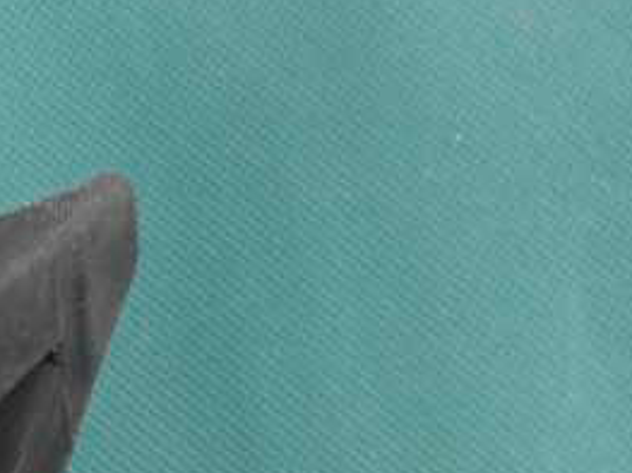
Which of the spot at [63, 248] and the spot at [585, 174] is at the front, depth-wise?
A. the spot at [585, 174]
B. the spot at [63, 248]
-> B.
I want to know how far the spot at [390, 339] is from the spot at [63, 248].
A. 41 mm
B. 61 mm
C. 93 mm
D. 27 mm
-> C.
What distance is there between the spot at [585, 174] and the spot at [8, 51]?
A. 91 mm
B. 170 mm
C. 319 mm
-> A.
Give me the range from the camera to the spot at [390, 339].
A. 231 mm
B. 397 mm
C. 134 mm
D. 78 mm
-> A.
